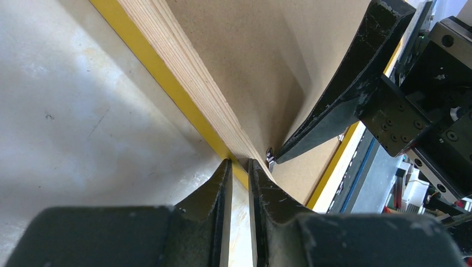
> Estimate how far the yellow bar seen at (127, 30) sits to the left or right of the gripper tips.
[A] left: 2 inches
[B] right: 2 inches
[A]
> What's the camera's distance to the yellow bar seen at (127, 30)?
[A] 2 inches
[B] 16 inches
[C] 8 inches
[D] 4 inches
[D]
